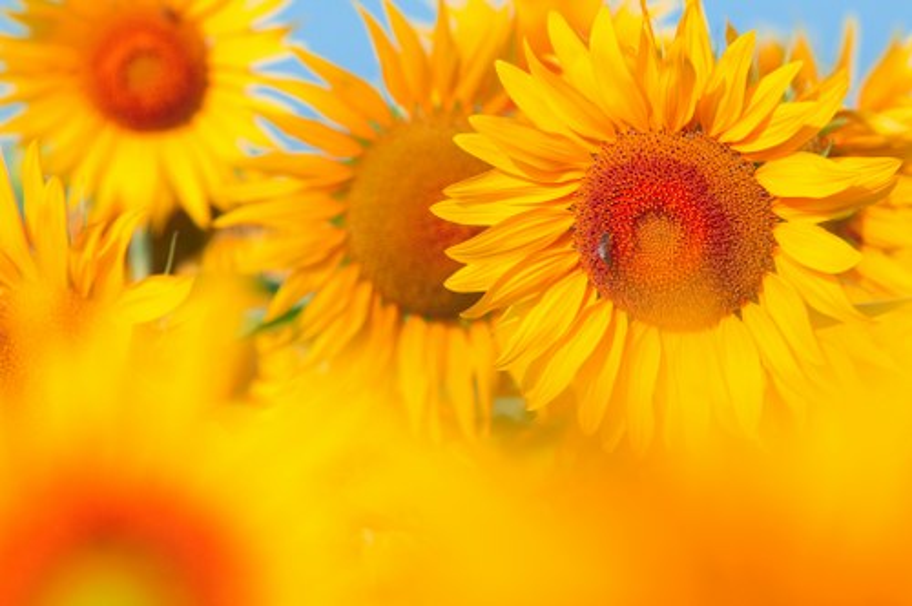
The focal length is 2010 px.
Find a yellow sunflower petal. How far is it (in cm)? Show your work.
Pixel: (816, 247)
Endpoints: (774, 230), (856, 263)
Span in pixels = sqrt((856 - 774)^2 + (263 - 230)^2) = 88 px
True span: about 3.4 cm
Distance from the camera = focal length * true span / span in pixels = 2010 * 3.4 / 88 = 77.7 cm
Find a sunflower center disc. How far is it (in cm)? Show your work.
Pixel: (409, 218)
Endpoints: (409, 125), (411, 313)
Span in pixels = sqrt((411 - 409)^2 + (313 - 125)^2) = 188 px
True span: about 8.4 cm
Distance from the camera = focal length * true span / span in pixels = 2010 * 8.4 / 188 = 89.8 cm
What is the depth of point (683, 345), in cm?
80.9
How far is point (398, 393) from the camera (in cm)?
92.9
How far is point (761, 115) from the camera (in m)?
0.759
